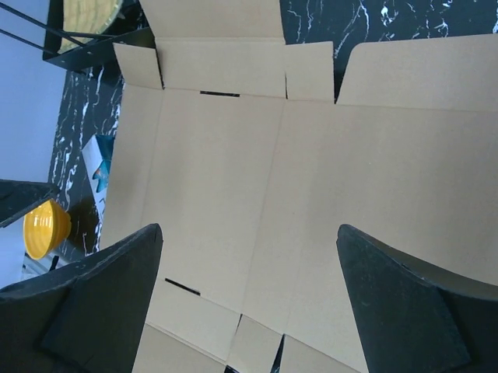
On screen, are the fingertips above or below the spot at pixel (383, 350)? above
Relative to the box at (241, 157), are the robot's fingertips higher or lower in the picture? lower
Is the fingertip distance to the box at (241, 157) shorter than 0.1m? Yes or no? no
